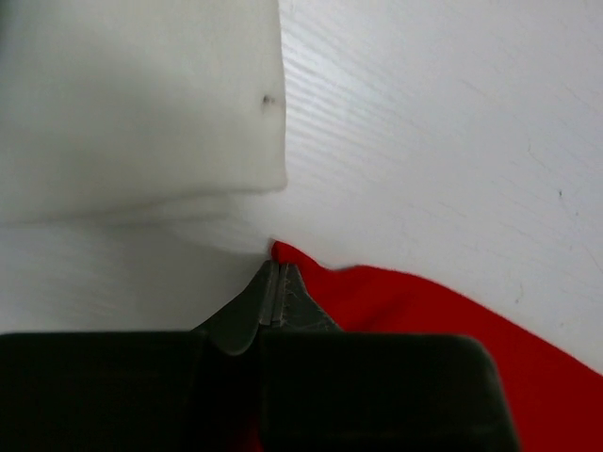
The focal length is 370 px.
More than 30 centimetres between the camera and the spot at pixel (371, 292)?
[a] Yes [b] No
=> b
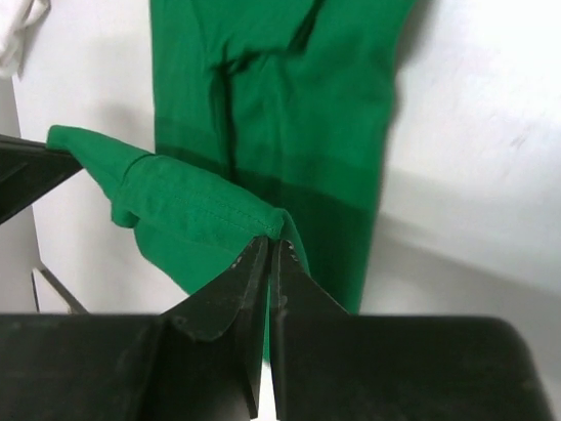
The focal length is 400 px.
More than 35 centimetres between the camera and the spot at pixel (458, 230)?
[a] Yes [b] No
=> b
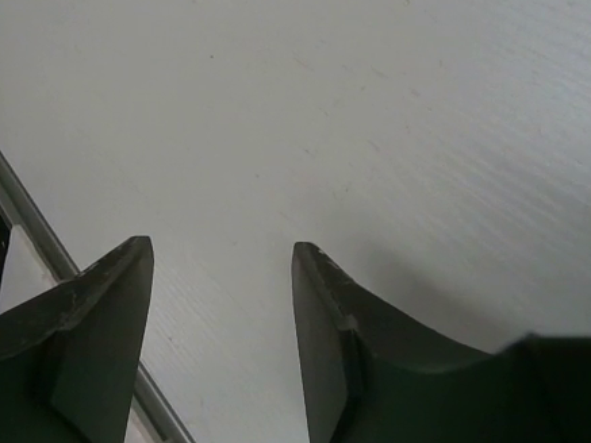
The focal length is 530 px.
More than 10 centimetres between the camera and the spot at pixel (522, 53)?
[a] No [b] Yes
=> b
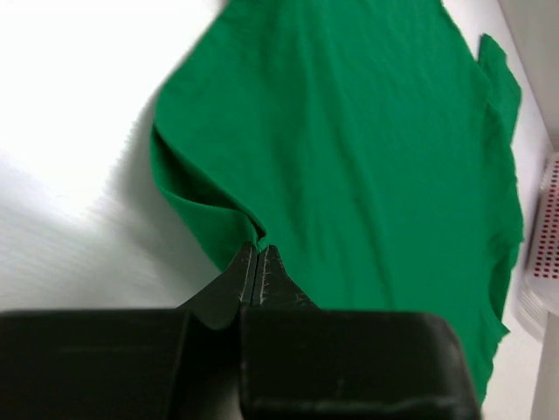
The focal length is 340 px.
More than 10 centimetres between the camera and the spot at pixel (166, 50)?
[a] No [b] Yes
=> b
